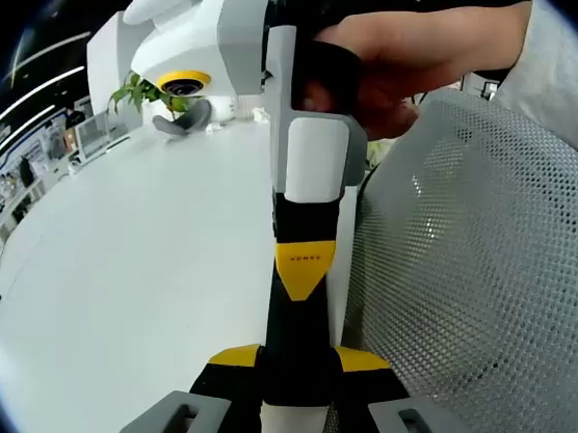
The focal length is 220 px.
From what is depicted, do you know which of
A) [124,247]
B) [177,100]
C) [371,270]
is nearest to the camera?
[371,270]

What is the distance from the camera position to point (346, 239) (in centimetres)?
18.8

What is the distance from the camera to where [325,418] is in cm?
7.8

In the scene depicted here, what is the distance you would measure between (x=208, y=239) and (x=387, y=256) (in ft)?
0.52

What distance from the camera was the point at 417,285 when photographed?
11.7 cm

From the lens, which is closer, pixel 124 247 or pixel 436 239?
pixel 436 239

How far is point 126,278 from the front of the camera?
0.527 feet

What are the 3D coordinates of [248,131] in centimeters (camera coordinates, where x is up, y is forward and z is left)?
(19.9, 48.0, 9.4)

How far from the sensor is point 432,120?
147 millimetres

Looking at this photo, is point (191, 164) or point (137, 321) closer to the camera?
point (137, 321)

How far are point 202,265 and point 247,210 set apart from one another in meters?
0.08

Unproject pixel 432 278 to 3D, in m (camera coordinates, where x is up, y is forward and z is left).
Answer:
(-0.036, 0.107, -0.086)

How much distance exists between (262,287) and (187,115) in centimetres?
60.5

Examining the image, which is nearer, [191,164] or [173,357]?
[173,357]

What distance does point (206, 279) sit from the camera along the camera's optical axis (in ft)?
0.53

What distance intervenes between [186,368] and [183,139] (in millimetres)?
532

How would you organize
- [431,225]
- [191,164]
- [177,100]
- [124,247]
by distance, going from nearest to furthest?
[431,225], [124,247], [191,164], [177,100]

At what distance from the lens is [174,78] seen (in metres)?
0.07

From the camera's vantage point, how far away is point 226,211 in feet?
0.76

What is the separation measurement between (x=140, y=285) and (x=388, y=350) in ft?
0.66

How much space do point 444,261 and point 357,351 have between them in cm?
7.4

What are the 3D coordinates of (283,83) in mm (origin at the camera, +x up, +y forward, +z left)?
(41, 59, 2)

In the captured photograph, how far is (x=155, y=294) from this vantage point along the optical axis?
0.15 meters
